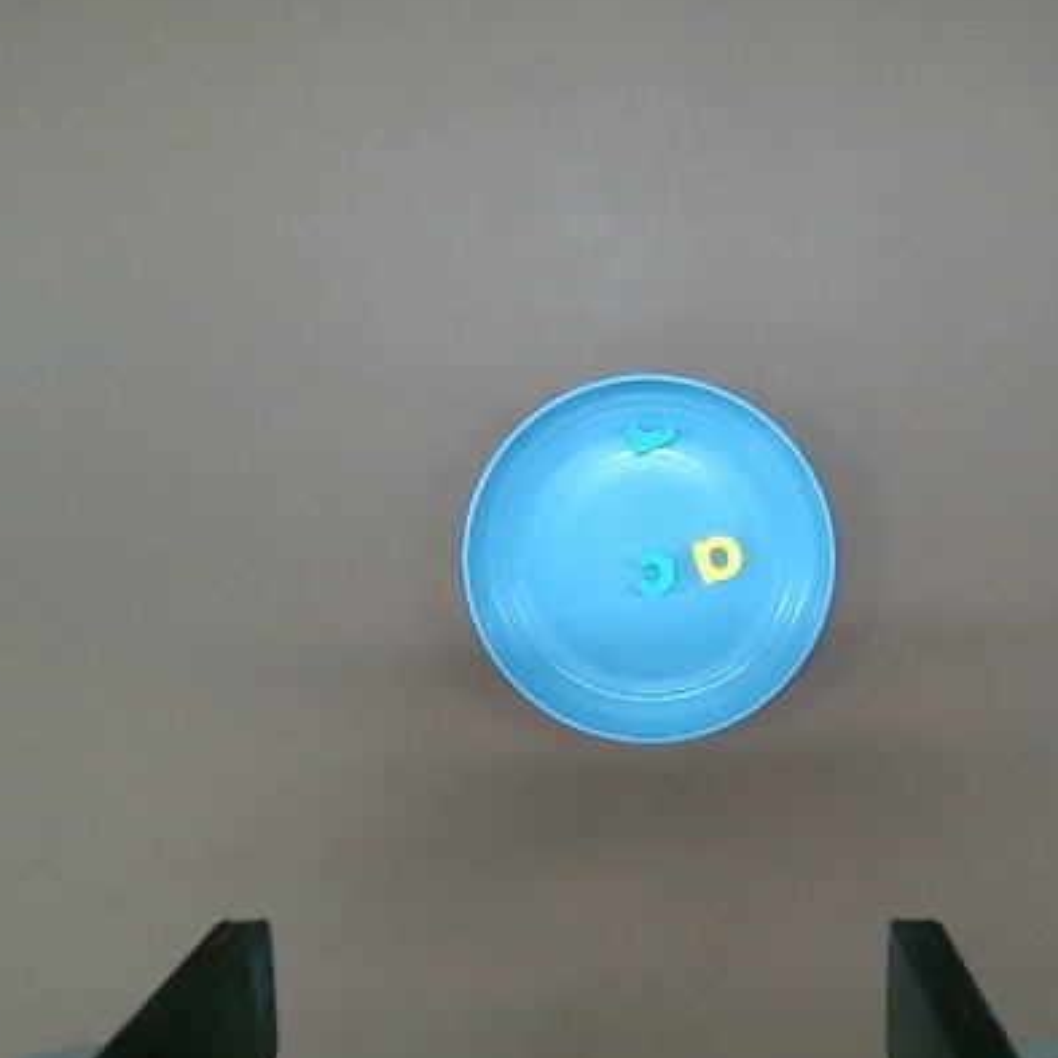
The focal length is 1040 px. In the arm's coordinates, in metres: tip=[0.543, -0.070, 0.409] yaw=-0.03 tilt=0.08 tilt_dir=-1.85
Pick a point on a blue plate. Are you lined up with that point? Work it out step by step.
Blue plate: at (651, 522)
Going straight down, the gripper lands at: (646, 541)
Offset right in the picture ≈ 0.003 m
Offset up in the picture ≈ 0.011 m
Picture right, in the arm's axes = (cos(yaw), sin(yaw)) = (cos(-0.03), sin(-0.03)) = (1.000, -0.030)
Picture up, in the arm's axes = (-sin(yaw), cos(yaw)) = (0.030, 1.000)
Move = offset right × picture right + offset up × picture up = 0.003 × (1.000, -0.030) + 0.011 × (0.030, 1.000) = (0.003, 0.011) m
New position = tip + move = (0.543, -0.070) + (0.003, 0.011) = (0.546, -0.059) m
Distance to move = √(0.003² + 0.011²) = 0.011 m
Lined up (within 0.02 m)? 0.011 < 0.02, so yes
